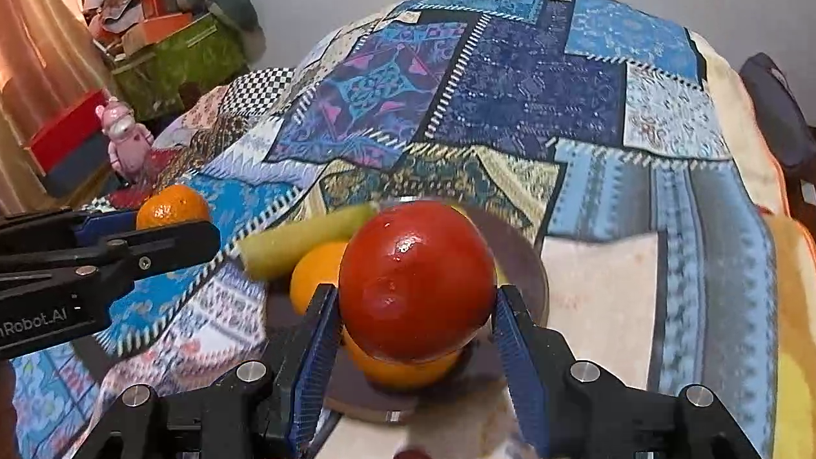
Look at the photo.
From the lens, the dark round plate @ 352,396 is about 205 mm away.
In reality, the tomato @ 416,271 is 44 mm wide.
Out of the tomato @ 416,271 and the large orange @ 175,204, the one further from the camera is the large orange.
